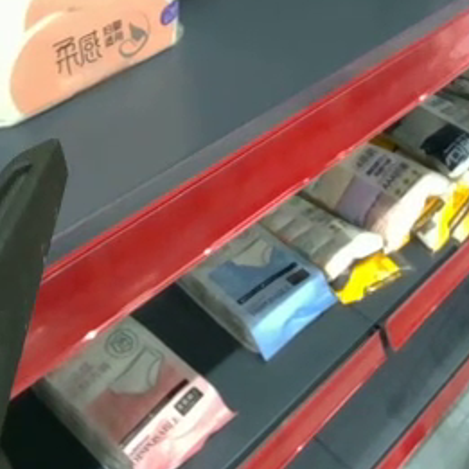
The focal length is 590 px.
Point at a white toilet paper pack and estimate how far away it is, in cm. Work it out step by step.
Location: (137, 405)
Edge pixels: (87, 445), (179, 360)
Size in the image = sqrt((179 - 87)^2 + (445 - 360)^2) = 125 px
Physical size: about 12.7 cm
Distance = focal length * physical size / size in the image = 590 * 12.7 / 125 = 59.9 cm
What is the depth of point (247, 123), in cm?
32.3
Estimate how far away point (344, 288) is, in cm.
75.1
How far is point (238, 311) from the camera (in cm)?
68.8
